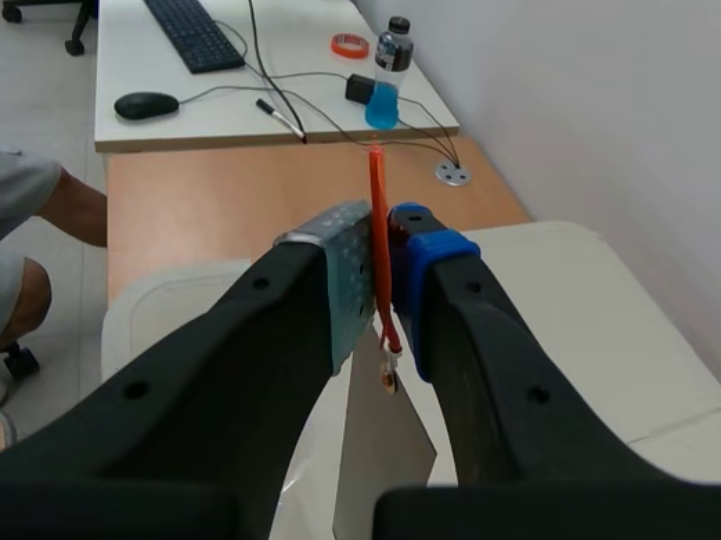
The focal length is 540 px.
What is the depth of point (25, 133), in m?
1.839
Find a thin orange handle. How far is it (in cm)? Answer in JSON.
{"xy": [378, 229], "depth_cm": 12.1}
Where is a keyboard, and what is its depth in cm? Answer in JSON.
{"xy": [190, 25], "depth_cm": 120.3}
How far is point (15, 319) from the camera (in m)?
0.913
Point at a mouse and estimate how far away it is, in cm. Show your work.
Position in the image: (148, 105)
Edge pixels: (116, 110), (177, 99)
Apparent span = sqrt((177 - 116)**2 + (110 - 99)**2) = 62 px
Actual span ~ 10.4 cm
Distance from the camera = focal length * actual span / apparent span = 540 * 10.4 / 62 = 90.6 cm
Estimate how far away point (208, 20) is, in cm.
123.9
